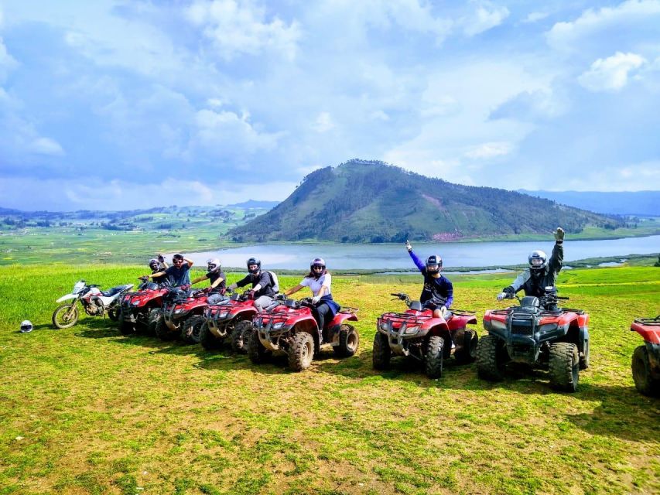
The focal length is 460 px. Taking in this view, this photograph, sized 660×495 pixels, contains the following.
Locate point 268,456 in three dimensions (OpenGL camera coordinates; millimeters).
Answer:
(-785, -2686, -5930)

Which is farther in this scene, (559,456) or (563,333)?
(563,333)

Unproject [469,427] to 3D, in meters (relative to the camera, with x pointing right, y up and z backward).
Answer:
(2.04, -2.63, -6.77)

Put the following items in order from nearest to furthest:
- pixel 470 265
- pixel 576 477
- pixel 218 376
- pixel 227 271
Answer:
pixel 576 477 < pixel 218 376 < pixel 227 271 < pixel 470 265

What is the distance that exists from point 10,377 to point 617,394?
12.0 metres

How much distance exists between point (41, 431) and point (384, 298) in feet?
52.4

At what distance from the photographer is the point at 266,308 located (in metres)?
10.5

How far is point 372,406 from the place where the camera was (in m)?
7.68

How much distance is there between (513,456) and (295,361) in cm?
489

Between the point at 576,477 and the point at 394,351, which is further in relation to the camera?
the point at 394,351

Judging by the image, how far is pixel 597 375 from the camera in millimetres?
9195

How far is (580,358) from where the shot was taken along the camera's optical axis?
30.0 ft

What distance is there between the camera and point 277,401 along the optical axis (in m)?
8.01

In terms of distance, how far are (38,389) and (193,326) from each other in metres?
3.96

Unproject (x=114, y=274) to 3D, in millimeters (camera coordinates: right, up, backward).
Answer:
(-14943, -1854, -32094)

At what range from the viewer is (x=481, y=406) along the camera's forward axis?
7.59 metres

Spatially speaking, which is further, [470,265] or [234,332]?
[470,265]

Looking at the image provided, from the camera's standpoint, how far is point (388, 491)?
16.7 ft

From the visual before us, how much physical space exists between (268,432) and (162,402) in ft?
8.02

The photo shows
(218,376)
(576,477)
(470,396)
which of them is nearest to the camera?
(576,477)

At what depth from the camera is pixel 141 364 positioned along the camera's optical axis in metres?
10.7

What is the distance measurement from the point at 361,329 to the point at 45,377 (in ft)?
27.5

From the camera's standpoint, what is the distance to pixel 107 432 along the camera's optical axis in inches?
268
